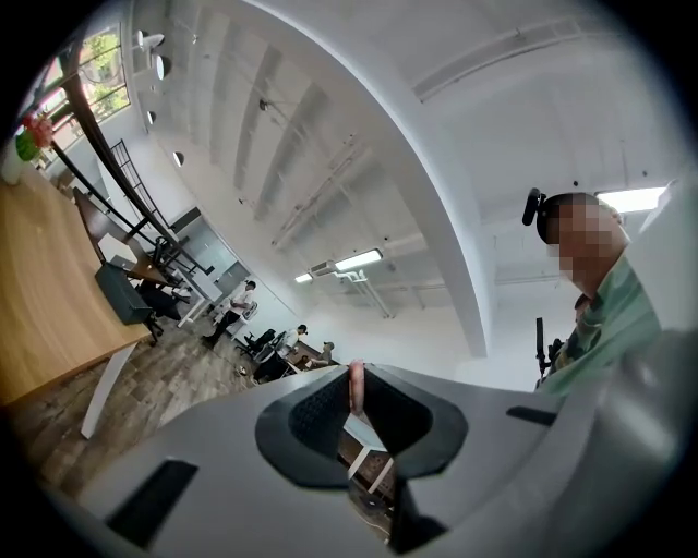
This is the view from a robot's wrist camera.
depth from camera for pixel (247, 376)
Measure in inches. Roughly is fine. around 117 in
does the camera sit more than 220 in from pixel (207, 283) no
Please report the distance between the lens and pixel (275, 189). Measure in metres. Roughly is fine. around 3.95 m
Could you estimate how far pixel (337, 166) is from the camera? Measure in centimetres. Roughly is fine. around 234 cm
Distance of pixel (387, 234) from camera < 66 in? no
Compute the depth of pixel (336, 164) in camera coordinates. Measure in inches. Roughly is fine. around 92 in
